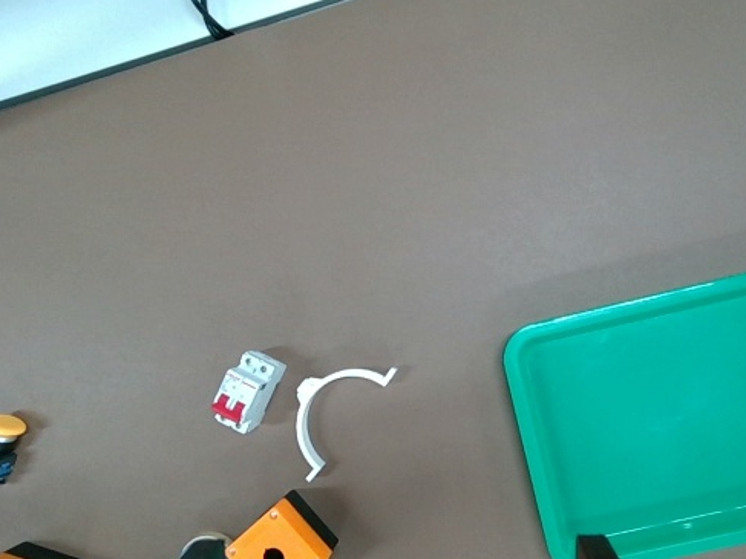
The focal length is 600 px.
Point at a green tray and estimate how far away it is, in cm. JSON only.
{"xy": [691, 420], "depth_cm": 61.1}
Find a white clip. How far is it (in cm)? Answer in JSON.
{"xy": [310, 386], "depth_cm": 63.1}
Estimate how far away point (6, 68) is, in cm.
65.0
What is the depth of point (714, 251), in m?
0.60
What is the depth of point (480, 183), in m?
0.62
